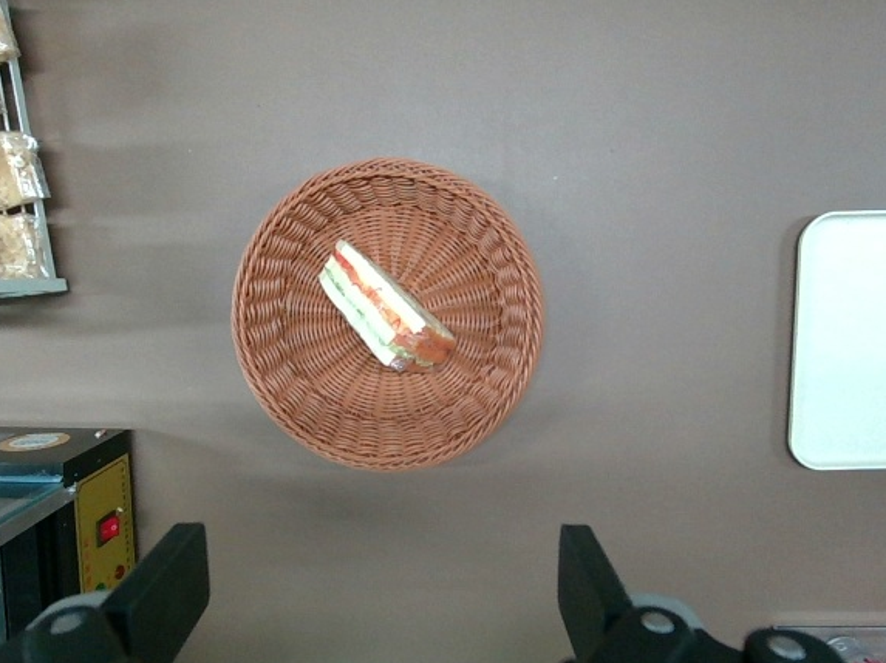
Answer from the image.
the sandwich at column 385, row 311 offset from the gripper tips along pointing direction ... 35.1 cm
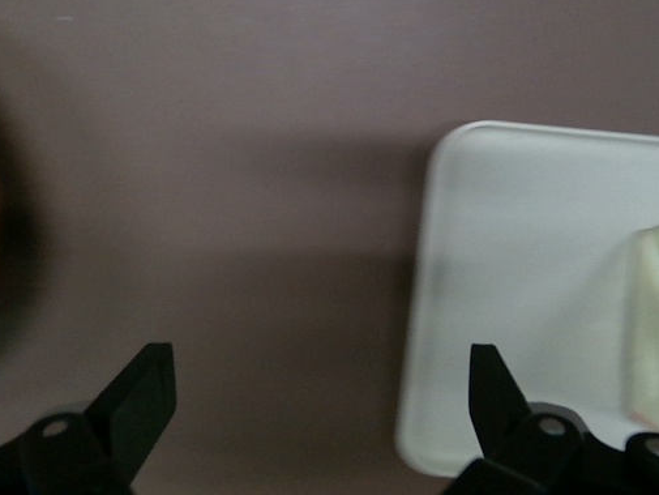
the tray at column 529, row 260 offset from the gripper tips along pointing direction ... 18.1 cm
